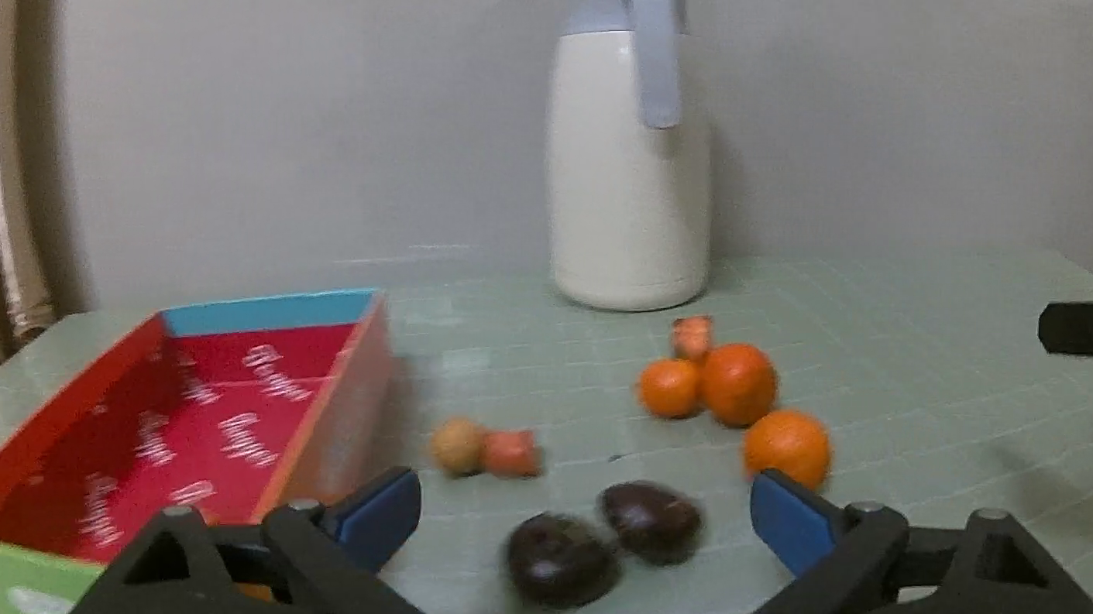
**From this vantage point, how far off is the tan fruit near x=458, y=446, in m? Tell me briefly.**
The depth of the tan fruit near x=458, y=446 is 0.251 m.

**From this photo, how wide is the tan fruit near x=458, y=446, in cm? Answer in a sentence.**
A gripper closing on the tan fruit near x=458, y=446 needs an opening of about 2.5 cm.

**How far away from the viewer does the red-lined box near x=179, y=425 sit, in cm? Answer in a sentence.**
Relative to the camera, the red-lined box near x=179, y=425 sits at a depth of 28.5 cm.

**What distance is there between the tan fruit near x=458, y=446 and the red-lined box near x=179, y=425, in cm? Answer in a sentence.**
The distance separating the tan fruit near x=458, y=446 and the red-lined box near x=179, y=425 is roughly 19.5 cm.

